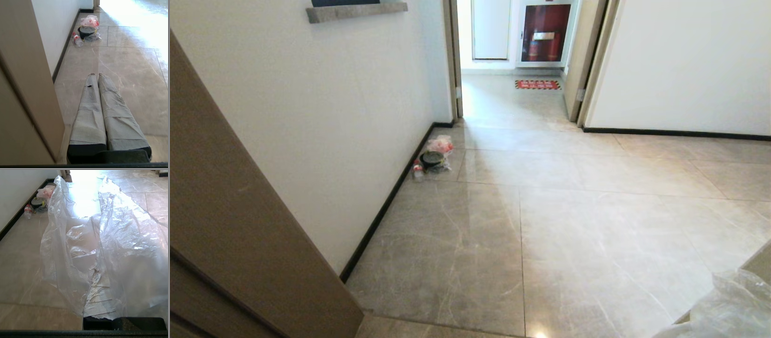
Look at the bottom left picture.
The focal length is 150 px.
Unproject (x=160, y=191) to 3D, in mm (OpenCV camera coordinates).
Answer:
(763, -617, 1407)

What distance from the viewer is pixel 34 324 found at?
2.505 feet

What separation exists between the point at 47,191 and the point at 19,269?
0.927 m

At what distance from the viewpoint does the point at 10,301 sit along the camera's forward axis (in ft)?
2.909

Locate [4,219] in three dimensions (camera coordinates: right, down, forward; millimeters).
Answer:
(-661, -294, 1352)

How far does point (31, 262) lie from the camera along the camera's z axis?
1.065m

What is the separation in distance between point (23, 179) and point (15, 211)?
1.173 feet

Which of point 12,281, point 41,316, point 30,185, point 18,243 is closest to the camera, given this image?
point 41,316

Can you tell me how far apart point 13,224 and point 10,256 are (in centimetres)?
42.0

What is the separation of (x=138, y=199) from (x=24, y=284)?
1200 millimetres

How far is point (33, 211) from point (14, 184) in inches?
10.87

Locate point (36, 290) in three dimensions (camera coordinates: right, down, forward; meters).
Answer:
(-0.267, 0.208, 0.900)

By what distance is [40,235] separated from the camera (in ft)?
4.130

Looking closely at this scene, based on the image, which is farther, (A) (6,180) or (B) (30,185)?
(B) (30,185)

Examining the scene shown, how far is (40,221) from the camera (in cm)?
140.0

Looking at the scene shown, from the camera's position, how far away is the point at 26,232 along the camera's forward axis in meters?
1.321

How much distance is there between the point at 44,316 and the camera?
0.784m

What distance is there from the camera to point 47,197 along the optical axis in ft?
5.166

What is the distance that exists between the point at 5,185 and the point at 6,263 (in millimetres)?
694

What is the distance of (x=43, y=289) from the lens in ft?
2.931

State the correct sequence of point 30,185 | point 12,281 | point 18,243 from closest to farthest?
1. point 12,281
2. point 18,243
3. point 30,185

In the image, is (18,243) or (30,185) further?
(30,185)
